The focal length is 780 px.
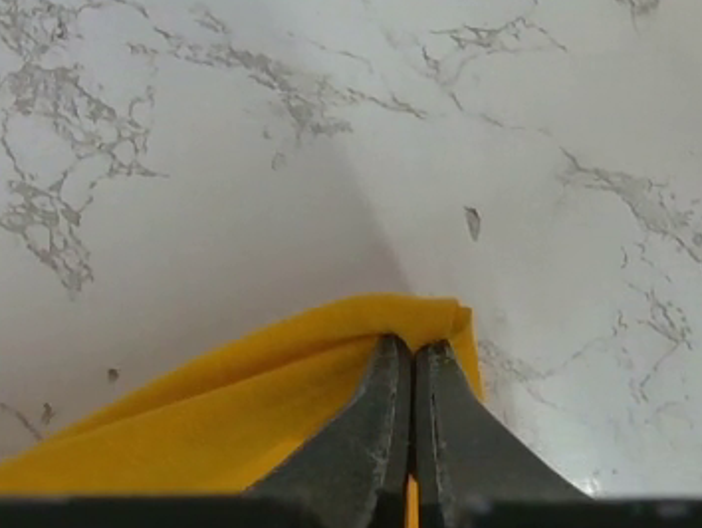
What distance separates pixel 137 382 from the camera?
289 millimetres

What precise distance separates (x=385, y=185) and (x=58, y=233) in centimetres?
12.4

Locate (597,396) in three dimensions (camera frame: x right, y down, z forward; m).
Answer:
(0.087, 0.047, 0.267)

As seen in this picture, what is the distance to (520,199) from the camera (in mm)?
280

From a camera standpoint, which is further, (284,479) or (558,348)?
(558,348)

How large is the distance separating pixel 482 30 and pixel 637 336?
0.420 ft

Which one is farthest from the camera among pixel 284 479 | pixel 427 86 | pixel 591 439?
pixel 427 86

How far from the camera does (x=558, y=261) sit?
0.275m

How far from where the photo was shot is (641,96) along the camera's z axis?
10.99 inches

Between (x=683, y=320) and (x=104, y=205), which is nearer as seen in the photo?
(x=683, y=320)

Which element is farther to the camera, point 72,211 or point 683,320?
point 72,211

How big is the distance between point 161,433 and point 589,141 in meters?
0.186

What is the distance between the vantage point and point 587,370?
0.269m

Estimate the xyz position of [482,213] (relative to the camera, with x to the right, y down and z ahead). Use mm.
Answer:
(49, -19, 281)

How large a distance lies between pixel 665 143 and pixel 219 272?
0.563 ft

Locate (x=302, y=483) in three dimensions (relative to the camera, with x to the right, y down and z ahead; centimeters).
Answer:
(-0.5, 2.3, 8.2)

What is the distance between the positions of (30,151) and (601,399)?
0.233m

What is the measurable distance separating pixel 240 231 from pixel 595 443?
0.149 meters

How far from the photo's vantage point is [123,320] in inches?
11.56

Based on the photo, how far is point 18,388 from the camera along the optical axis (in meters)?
0.295

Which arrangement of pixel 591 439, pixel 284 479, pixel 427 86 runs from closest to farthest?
pixel 284 479
pixel 591 439
pixel 427 86

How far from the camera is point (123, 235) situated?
0.978ft

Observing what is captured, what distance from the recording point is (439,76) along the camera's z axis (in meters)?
0.290
